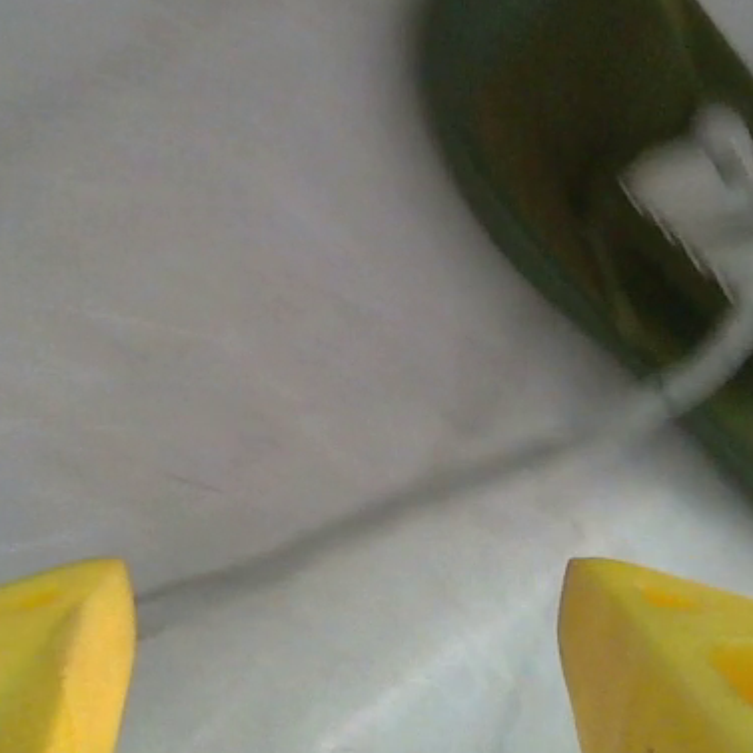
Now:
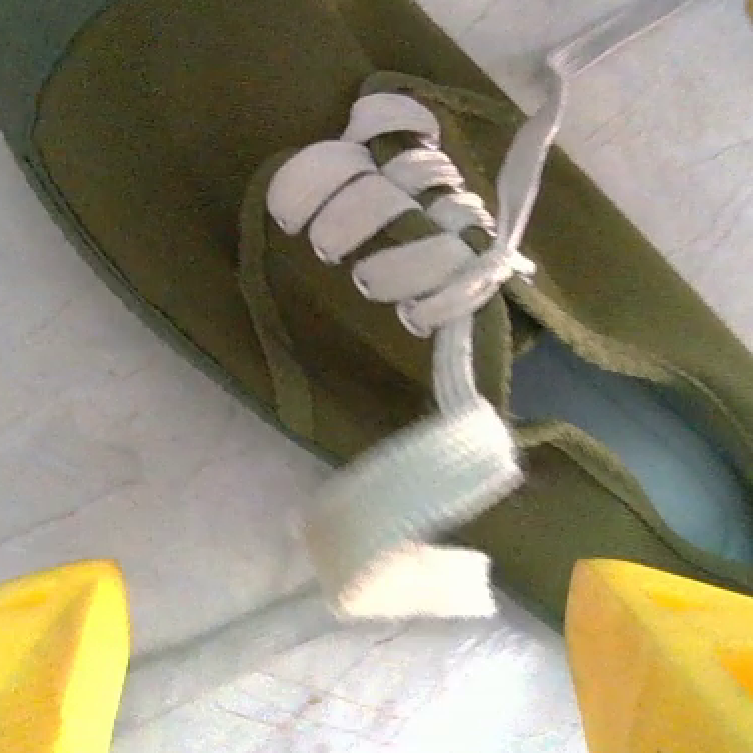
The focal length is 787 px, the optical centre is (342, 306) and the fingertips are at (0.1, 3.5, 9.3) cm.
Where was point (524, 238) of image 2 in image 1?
out of view
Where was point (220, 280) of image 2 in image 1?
[573, 228]
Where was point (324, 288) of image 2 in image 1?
[660, 254]
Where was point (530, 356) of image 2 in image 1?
out of view
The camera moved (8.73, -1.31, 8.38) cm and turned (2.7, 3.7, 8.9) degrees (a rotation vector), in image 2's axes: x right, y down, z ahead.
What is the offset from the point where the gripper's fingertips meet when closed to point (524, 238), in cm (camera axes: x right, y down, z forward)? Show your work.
Match in image 1: out of view, so can't triangulate
Depth ~ 16.1 cm
Right of the camera = (x - centre x) * depth / focal length = (524 - 342) * 16.1 / 787 = 3.7 cm
Down from the camera = (y - centre y) * depth / focal length = (238 - 306) * 16.1 / 787 = -1.4 cm
Offset = (right, down, depth) - fingertips = (3.7, -1.4, 16.1) - (0.1, 3.5, 9.3) = (3.6, -4.9, 6.8) cm
Between the fingers? no
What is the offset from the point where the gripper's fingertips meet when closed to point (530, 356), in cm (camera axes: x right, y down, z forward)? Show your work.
Match in image 1: out of view, so can't triangulate
Depth ~ 15.6 cm
Right of the camera = (x - centre x) * depth / focal length = (530 - 342) * 15.6 / 787 = 3.7 cm
Down from the camera = (y - centre y) * depth / focal length = (356 - 306) * 15.6 / 787 = 1.0 cm
Offset = (right, down, depth) - fingertips = (3.7, 1.0, 15.6) - (0.1, 3.5, 9.3) = (3.6, -2.5, 6.3) cm
Between the fingers? no
